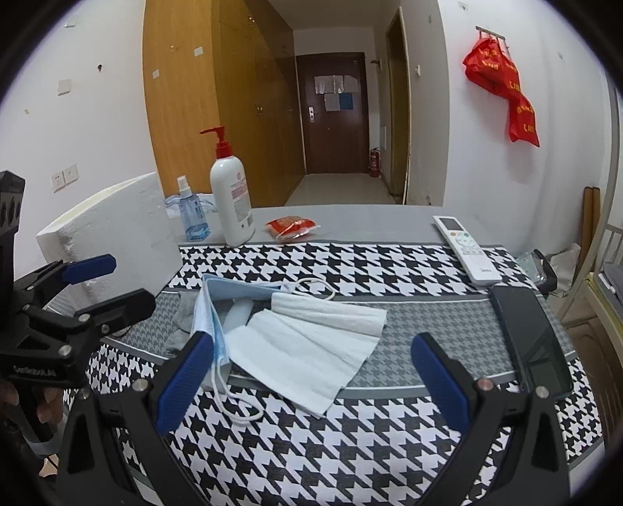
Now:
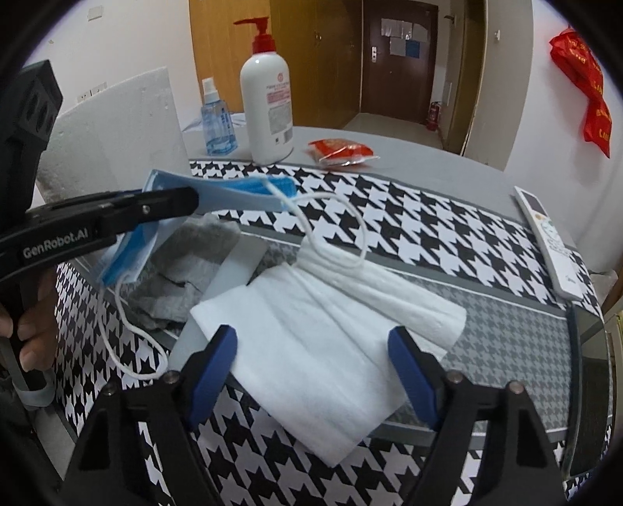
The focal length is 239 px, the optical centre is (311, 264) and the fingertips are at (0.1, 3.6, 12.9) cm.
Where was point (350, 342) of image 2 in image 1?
[316, 345]
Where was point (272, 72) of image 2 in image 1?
[233, 173]
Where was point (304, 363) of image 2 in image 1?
[290, 362]
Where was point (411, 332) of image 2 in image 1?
[353, 332]
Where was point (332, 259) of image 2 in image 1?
[293, 302]
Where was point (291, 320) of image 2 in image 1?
[277, 340]
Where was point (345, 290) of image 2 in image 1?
[305, 318]
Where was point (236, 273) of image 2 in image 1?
[238, 318]
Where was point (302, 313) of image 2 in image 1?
[283, 335]
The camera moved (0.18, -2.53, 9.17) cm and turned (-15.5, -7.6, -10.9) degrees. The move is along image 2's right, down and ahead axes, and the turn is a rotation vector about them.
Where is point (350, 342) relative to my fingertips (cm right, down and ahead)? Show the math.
Same point in image 1: (316, 345)
Lens distortion: small
With the camera's turn undone = (316, 345) rotated by (15.5, 7.6, 10.9) degrees = (338, 281)
Disparity in y = 281 − 342 = -61 px
Pixels from centre = 281 − 264 = 17 px
Depth = (focal length × move down − pixels from centre × move ahead) ÷ disparity = (239 × (-2.53) − 17 × 9.17) ÷ (-61) = (-604.67 − 155.89) ÷ (-61) = -760.56 ÷ (-61) = 12.5 cm
Right of the camera = (x − centre x) × depth ÷ focal length = (350 − 311) × 12.5 ÷ 239 = 2.0 cm
Down from the camera = (y − centre y) × depth ÷ focal length = (342 − 264) × 12.5 ÷ 239 = 4.1 cm
From the fingertips = (right, down, depth) − fingertips = (2.0, 4.1, 12.5) − (0.1, 3.6, 12.9) = (1.9, 0.5, -0.4) cm
Would the fingertips close on that exact spot? maybe
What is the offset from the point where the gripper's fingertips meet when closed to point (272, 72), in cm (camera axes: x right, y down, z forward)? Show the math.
Same point in image 1: (233, 173)
Lens distortion: too large to triangulate
Estimated depth ≈ 19.9 cm
Right of the camera ≈ -4.3 cm
Down from the camera ≈ -21.3 cm
From the fingertips = (right, down, depth) − fingertips = (-4.3, -21.3, 19.9) − (0.1, 3.6, 12.9) = (-4.4, -24.9, 7.0) cm
Would the fingertips close on that exact spot? no
